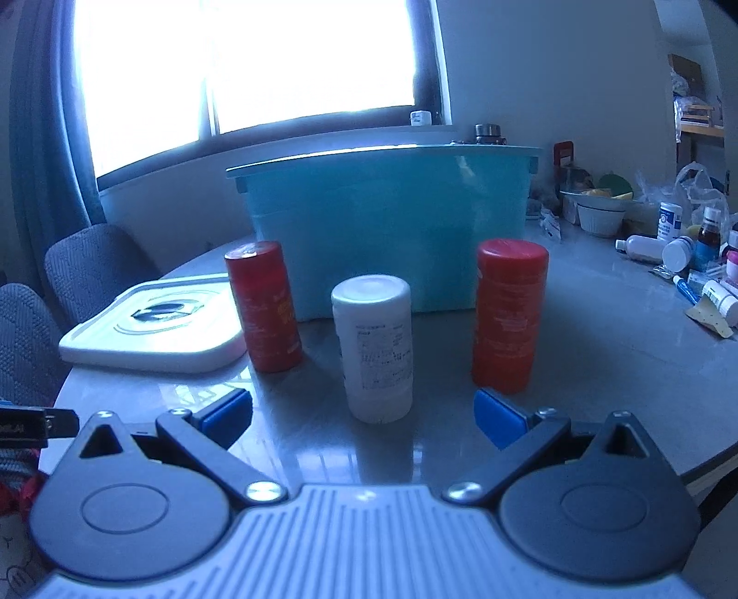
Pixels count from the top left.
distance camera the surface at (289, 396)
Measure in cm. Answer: Estimated at 25.8 cm.
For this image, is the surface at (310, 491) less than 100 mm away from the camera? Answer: Yes.
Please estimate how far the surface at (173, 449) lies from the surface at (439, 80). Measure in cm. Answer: About 100.6 cm apart.
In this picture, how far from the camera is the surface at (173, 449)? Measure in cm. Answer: It's roughly 7.1 cm from the lens.
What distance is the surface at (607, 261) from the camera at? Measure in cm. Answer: It's 46.0 cm away.
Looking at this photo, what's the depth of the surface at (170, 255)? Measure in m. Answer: Maybe 0.960 m.
